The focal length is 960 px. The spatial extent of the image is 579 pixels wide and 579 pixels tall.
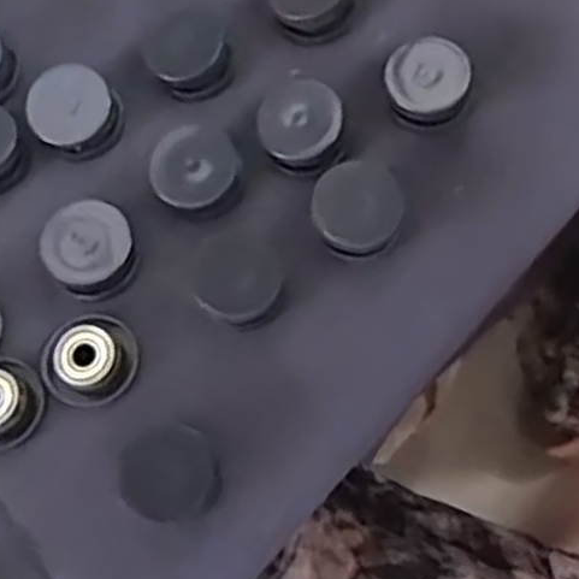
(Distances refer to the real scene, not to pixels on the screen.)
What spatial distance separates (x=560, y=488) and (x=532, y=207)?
483 millimetres

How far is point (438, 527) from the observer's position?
1.367 feet

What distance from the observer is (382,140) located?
380 millimetres

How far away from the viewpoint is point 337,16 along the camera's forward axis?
397 mm

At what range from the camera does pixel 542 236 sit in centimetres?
37.3

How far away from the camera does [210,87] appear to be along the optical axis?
0.40m

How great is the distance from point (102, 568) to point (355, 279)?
0.14m

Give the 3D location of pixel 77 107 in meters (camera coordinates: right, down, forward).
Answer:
(-0.083, -0.072, 0.384)

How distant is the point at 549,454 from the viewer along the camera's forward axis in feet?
2.60

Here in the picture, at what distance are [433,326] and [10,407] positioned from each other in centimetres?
15.6

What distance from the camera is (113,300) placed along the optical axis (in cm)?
36.8

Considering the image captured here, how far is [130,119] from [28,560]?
0.17 m

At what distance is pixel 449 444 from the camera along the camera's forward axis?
809 mm

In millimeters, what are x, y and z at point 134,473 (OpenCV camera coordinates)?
(-51, 61, 324)

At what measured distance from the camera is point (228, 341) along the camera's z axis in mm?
358

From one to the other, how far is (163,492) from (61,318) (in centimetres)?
8.2

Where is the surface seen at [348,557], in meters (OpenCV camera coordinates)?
(0.024, 0.108, 0.390)
